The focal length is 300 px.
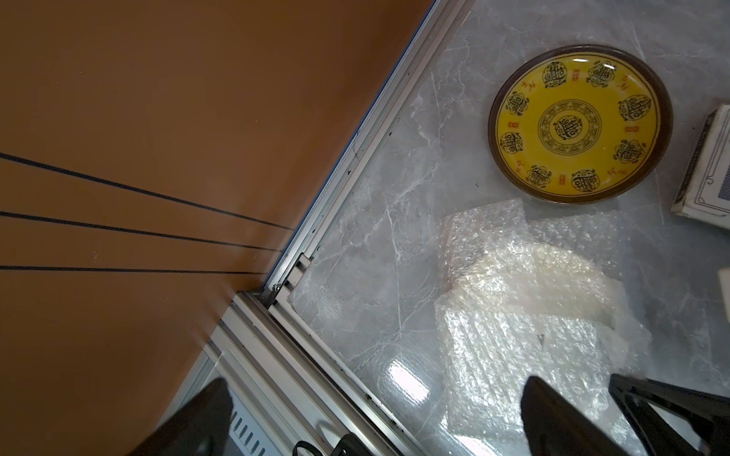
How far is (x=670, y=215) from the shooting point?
251 millimetres

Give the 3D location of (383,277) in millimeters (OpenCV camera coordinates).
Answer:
(21, 53, 340)

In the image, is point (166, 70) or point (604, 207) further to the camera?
point (604, 207)

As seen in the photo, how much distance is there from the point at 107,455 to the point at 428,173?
506 millimetres

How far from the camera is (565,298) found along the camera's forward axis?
239mm

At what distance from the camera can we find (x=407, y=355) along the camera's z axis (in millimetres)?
318

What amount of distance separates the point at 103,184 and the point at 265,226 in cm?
17.1

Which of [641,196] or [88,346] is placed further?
[88,346]

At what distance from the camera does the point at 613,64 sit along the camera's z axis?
0.891 ft

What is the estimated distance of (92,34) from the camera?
0.177 m

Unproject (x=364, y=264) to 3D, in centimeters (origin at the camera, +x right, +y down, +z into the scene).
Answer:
(0.0, 3.9, 35.0)

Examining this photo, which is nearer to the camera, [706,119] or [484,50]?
[706,119]

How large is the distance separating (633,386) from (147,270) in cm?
39.8

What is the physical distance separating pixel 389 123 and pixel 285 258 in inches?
8.49

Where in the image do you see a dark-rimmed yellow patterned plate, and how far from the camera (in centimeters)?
[580,123], 28.1 centimeters

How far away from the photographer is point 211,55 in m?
0.230

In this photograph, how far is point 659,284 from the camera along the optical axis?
0.247m

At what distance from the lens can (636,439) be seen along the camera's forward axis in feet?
0.776
